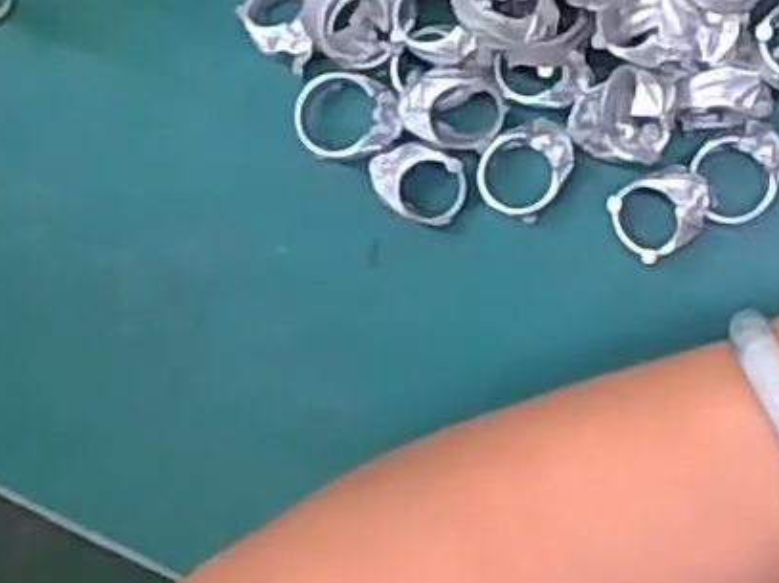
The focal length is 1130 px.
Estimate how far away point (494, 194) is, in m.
0.319
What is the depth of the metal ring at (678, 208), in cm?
31.4
